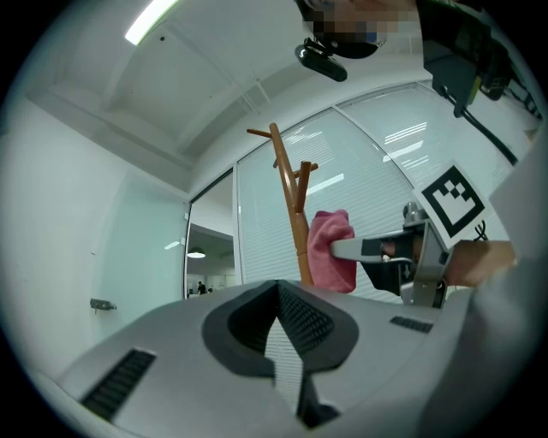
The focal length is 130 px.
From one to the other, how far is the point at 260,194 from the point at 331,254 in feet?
2.436

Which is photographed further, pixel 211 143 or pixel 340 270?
pixel 211 143

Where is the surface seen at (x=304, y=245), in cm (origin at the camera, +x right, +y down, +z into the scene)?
(5.2, 4.7, 20.9)

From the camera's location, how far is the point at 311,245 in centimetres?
19.4

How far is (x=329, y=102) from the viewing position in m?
0.827

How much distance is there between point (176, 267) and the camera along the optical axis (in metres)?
1.047

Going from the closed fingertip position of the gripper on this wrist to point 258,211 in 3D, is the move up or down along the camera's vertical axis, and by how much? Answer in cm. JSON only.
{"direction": "up", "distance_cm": 9.3}

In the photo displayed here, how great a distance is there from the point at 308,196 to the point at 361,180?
0.936 ft

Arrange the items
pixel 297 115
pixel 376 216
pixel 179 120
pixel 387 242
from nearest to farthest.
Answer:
pixel 387 242 < pixel 376 216 < pixel 297 115 < pixel 179 120

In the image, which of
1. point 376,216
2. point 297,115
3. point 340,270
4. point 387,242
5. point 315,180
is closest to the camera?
point 387,242

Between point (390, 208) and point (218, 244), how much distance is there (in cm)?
263.4

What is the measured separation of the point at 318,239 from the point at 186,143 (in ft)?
7.177

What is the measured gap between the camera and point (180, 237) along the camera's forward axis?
1189 millimetres

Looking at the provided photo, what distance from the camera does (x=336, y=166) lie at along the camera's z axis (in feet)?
2.115

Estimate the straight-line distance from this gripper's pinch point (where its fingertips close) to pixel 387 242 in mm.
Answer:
120

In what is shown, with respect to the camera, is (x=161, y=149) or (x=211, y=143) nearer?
(x=161, y=149)

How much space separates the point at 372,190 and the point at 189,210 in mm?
1708

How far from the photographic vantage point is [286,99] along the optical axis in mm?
1130

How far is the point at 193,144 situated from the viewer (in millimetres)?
1588

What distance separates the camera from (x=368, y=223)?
0.490 m

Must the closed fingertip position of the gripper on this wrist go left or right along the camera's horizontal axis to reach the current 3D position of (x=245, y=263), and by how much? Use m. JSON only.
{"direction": "left", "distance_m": 0.179}

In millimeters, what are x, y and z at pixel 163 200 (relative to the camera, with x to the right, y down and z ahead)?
(-1172, -184, 1127)

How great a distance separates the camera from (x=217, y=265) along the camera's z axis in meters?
2.572

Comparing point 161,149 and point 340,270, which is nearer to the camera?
point 340,270

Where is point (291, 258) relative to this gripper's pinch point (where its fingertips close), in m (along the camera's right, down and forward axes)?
(0.084, 0.154, 0.521)

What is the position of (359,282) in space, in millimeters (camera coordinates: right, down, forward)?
(350, 266, 438)

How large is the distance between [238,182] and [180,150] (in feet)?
4.688
